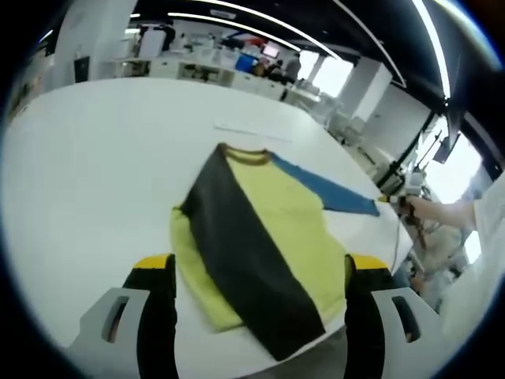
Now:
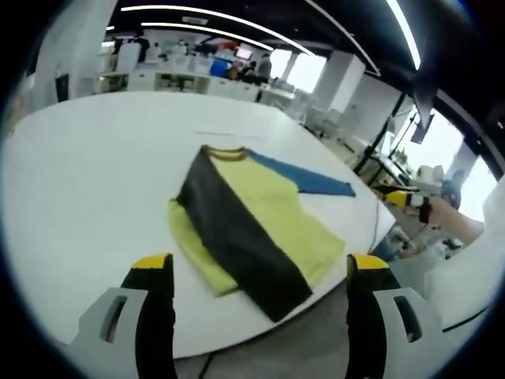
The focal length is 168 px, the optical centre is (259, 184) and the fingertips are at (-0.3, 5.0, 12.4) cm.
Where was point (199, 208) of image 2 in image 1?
[206, 221]
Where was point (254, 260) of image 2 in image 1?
[263, 289]
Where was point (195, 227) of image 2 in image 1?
[198, 247]
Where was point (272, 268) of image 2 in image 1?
[283, 299]
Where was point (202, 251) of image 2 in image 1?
[204, 277]
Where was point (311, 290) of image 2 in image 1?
[324, 327]
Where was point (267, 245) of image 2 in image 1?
[280, 270]
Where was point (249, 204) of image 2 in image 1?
[266, 218]
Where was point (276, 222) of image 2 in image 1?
[295, 245]
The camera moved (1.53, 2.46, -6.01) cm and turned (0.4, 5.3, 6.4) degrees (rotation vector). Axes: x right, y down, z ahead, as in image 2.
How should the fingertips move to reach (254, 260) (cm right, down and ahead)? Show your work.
Match in image 1: (263, 289)
Lens distortion: too large to triangulate
Depth by eye ≈ 24.4 cm
Right of the camera ≈ -0.8 cm
Down from the camera ≈ 11.9 cm
Offset = (right, down, depth) − fingertips = (-0.8, 11.9, 24.4) − (-0.3, 5.0, 12.4) = (-0.5, 6.9, 12.0) cm
Is that point where the fingertips would close? no
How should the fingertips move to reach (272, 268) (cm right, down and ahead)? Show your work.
Match in image 1: (283, 299)
Lens distortion: too large to triangulate
Depth by eye ≈ 24.1 cm
Right of the camera ≈ 2.1 cm
Down from the camera ≈ 13.2 cm
Offset = (right, down, depth) − fingertips = (2.1, 13.2, 24.1) − (-0.3, 5.0, 12.4) = (2.4, 8.2, 11.7) cm
Is that point where the fingertips would close? no
